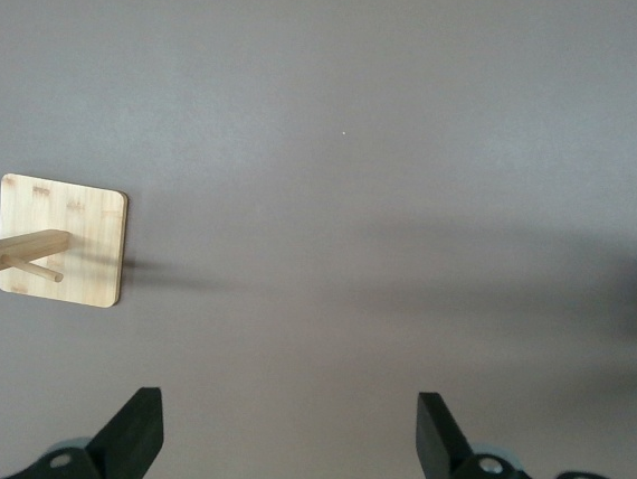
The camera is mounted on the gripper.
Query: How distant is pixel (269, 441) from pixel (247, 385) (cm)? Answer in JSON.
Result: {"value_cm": 9.4}
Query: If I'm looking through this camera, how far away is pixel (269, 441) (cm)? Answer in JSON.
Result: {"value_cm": 63.1}
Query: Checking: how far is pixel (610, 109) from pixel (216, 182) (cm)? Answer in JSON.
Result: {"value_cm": 53.1}
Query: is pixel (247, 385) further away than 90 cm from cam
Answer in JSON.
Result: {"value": false}
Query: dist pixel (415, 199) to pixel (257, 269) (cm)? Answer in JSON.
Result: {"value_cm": 23.4}
